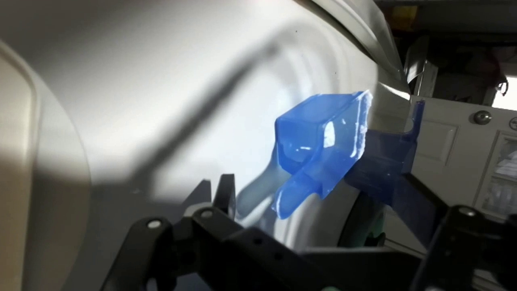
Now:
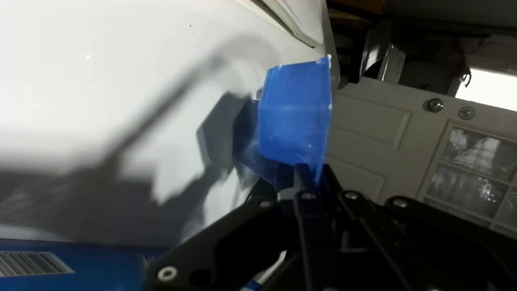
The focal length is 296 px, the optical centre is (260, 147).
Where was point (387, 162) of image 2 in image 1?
[435, 177]
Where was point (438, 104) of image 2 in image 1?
[485, 116]
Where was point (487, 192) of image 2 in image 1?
out of view
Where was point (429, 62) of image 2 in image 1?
[462, 73]
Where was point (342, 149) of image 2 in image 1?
hidden
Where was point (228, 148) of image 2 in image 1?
hidden
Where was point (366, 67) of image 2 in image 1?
[406, 84]
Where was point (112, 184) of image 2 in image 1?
hidden
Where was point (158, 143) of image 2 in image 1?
hidden
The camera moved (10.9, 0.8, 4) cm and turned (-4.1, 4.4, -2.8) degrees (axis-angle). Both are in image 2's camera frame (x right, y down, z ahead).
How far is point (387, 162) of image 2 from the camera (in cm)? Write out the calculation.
Match in image 1: (435, 177)
Lens distortion: small
Without the rotation = (435, 177) rotated by (4.1, -4.4, 2.8) degrees = (404, 163)
Disparity in x = 404 - 387 = 17 px
Pixels from centre = 404 - 260 = 144 px
Depth = (focal length × move right - pixels from centre × move ahead) / disparity = (296 × 10.9 - 144 × 4) / 17 = (3226.4 - 576) / 17 = 2650.4 / 17 = 155.9 cm
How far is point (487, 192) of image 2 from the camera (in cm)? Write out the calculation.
Match in image 1: out of view, so can't triangulate
Estimated depth ≈ 153.7 cm
